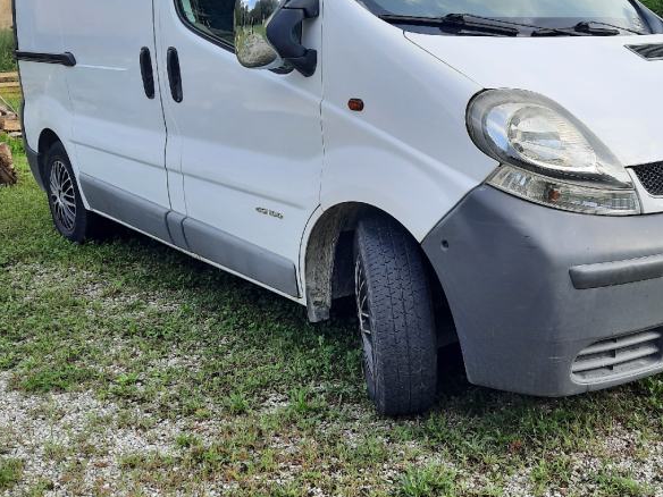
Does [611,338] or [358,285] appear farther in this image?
[358,285]

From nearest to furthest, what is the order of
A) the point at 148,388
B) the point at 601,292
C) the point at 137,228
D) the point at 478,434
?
1. the point at 601,292
2. the point at 478,434
3. the point at 148,388
4. the point at 137,228

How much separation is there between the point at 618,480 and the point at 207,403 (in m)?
1.48

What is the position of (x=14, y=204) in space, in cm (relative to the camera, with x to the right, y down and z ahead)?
(-239, -34, 614)

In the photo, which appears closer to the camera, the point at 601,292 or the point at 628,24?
the point at 601,292

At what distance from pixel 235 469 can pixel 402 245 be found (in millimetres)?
877

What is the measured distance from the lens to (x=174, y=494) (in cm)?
241

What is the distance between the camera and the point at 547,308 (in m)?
2.13

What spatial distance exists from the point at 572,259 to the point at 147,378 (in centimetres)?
184

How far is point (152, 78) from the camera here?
12.0ft

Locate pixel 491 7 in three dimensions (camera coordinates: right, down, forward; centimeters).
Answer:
(58, -88, 277)

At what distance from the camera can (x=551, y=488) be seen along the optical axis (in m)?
2.31

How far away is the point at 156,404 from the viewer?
298 cm

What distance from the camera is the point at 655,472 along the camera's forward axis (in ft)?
7.70

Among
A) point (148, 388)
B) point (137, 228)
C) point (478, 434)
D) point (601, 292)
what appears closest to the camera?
point (601, 292)

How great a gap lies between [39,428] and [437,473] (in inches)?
56.6

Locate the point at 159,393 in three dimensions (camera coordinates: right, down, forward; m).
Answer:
(-0.65, 0.55, 3.05)

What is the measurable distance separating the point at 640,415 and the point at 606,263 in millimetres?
825

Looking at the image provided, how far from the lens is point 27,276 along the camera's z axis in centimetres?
453

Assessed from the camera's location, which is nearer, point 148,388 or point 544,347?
point 544,347

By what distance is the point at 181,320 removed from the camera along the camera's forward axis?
12.3 ft

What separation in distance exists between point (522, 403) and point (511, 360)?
1.83 ft

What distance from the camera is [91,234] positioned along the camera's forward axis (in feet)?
16.5
